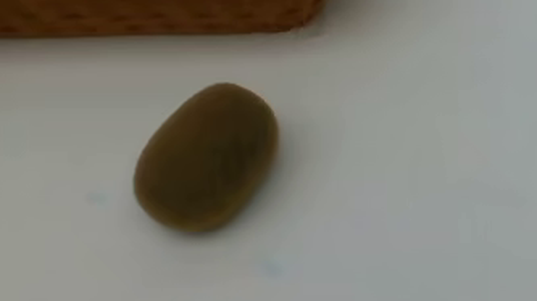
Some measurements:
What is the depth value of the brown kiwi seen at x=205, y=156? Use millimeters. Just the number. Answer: 455
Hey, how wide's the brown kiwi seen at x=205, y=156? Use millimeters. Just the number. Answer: 78
